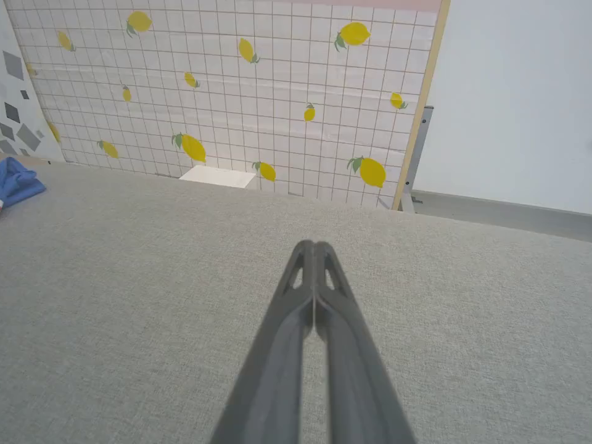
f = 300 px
**distance camera the spot at (124, 217)**
36.5 centimetres, roughly.

**Tell me the distance between the spot at (228, 266) and the spot at (64, 379).**
Around 14.8 centimetres, point to point.

**Can you tell if the spot at (473, 262) is more than 20 centimetres away from the camera? True or false?**
True.

**Compare the spot at (64, 379) with the spot at (151, 303): which one is closer to the camera?**
Should be the spot at (64, 379).

**From the camera's point of view, is the spot at (228, 266) or the spot at (83, 330) farther away?**
The spot at (228, 266), by depth.

**What depth would a depth sensor at the camera report for the spot at (402, 354)?**
That's 23.0 centimetres.

**How far is it from the spot at (124, 217) over to the spot at (151, 303)?**
Just about 15.3 centimetres.

